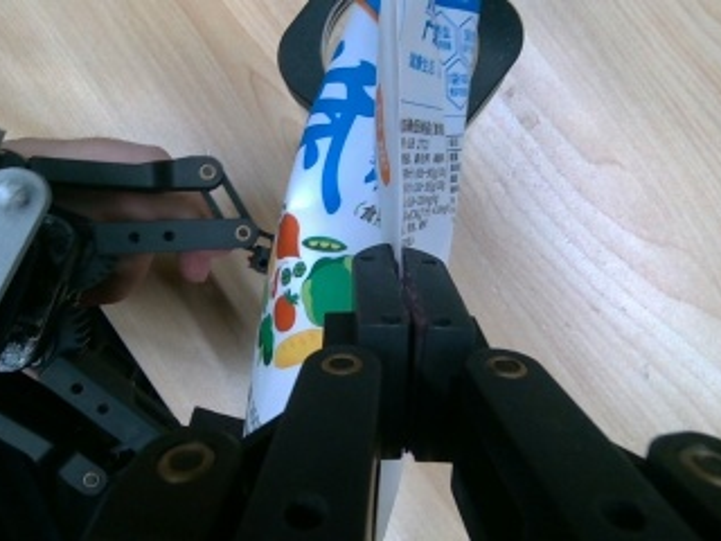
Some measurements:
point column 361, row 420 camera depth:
6 cm
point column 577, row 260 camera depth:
26 cm
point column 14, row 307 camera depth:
13 cm
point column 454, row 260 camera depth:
26 cm
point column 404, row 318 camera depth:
8 cm
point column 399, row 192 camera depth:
11 cm
